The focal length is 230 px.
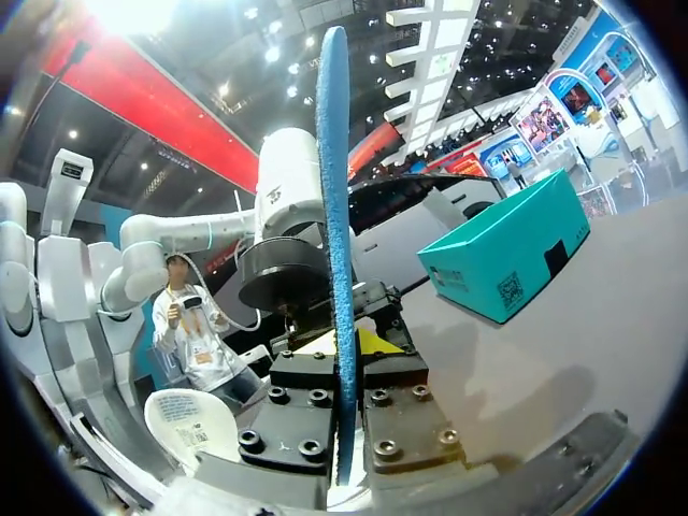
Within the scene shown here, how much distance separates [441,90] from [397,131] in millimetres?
2216

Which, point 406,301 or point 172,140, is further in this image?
point 172,140

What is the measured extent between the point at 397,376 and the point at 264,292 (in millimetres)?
112

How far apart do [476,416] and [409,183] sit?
8.984 ft

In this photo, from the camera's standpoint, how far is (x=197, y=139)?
13.345 ft

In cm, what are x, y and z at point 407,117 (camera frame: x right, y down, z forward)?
(198.0, -420.9, 630.1)

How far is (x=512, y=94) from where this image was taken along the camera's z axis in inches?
210.27

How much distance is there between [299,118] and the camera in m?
5.306

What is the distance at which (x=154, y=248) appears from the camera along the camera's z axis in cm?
39.3

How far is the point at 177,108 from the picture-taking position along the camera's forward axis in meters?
3.262

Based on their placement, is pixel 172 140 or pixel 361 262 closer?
pixel 361 262

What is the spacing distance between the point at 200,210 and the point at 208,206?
1.007 feet

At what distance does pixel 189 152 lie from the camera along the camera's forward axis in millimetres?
4119

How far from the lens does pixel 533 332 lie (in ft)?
0.660

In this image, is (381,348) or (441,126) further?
(441,126)

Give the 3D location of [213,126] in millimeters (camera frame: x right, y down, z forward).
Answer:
(-3147, -2887, 4157)

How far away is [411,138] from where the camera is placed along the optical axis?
21.428 ft
